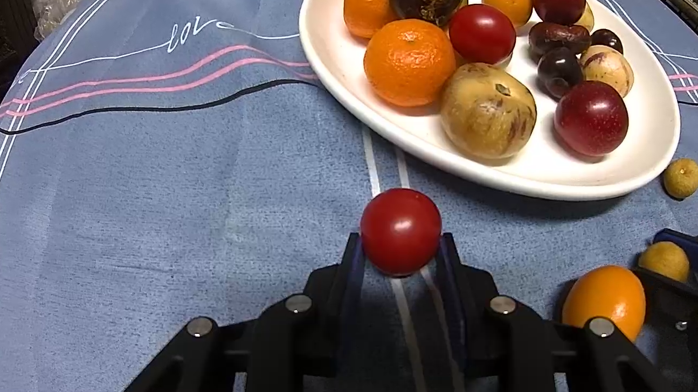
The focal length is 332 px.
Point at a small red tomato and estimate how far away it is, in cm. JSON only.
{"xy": [400, 230], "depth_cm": 10.9}
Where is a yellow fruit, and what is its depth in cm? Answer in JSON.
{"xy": [663, 261], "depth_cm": 10.9}
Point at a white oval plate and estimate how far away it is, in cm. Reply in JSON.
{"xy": [507, 177], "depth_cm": 11.3}
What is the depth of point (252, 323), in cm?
7.6
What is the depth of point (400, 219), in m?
0.110
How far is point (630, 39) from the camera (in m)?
0.210
